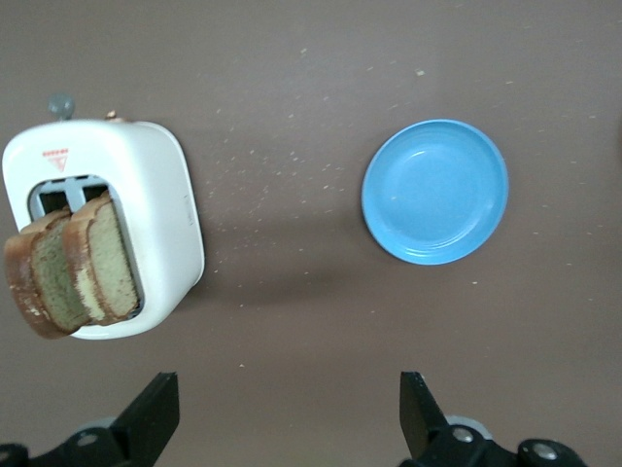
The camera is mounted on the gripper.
fingertips to the blue plate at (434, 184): 16.5 inches.
left or right from the jaws to the bread slice at (49, 302): Left.
fingers to the bread slice at (49, 302) forward along the gripper's axis: 6.1 inches.
